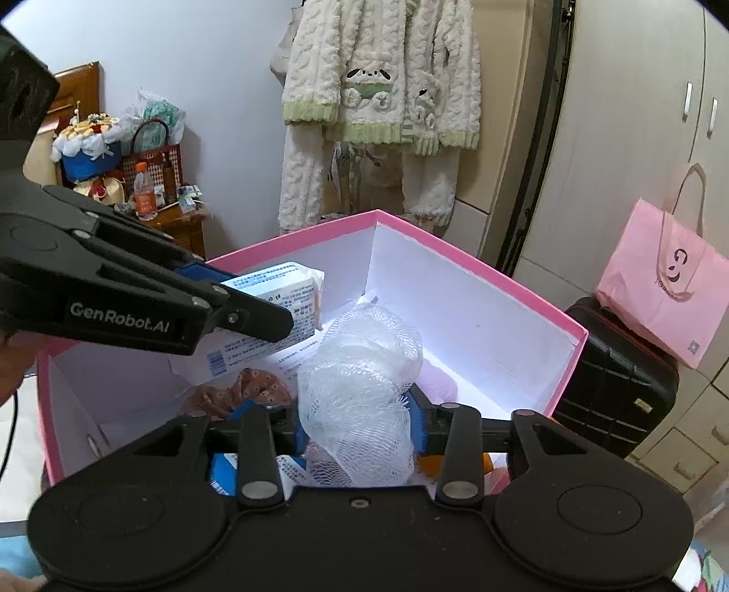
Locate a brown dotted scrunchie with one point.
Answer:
(255, 391)

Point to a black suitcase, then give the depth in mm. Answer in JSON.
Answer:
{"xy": [611, 378], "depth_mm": 575}

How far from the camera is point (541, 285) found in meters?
0.86

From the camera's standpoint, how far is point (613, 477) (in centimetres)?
4.8

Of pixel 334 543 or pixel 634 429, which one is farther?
pixel 634 429

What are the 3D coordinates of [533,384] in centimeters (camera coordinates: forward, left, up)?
(23.6, -13.6, -5.3)

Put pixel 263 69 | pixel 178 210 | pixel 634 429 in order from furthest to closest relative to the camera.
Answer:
1. pixel 263 69
2. pixel 178 210
3. pixel 634 429

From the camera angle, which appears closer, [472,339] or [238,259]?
[238,259]

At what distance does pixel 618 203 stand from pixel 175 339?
89.8 cm

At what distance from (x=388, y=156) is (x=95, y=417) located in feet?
3.91

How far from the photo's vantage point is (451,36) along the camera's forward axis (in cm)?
65.4

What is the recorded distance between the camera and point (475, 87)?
743 millimetres

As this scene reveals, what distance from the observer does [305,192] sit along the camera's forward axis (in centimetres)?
83.1

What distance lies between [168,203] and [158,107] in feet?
1.15

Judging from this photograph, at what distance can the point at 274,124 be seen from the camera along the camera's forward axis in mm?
1198

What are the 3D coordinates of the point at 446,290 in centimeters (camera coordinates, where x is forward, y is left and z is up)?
(27.1, -7.2, 2.1)

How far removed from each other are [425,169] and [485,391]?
896 mm

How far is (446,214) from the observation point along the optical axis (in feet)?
3.60

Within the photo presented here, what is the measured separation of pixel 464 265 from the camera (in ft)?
0.82

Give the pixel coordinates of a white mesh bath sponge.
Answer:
(359,364)
